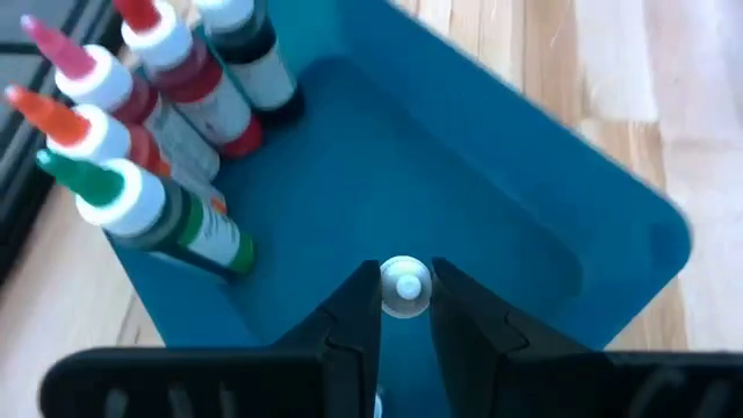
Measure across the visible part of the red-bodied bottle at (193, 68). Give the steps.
Physical span ≈ 3.1 cm
Endpoints: (163, 91), (212, 55)
Apparent span = √((212 - 163)² + (91 - 55)²) = 61 px
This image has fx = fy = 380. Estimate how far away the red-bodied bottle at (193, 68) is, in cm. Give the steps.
Depth = focal length × physical span / apparent span = 380 × 3.1 / 61 = 19.3 cm
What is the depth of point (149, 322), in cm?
22.1
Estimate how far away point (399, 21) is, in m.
0.20
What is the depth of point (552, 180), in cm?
18.6
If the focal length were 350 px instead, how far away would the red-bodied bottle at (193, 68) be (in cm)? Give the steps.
Depth = focal length × physical span / apparent span = 350 × 3.1 / 61 = 17.8 cm
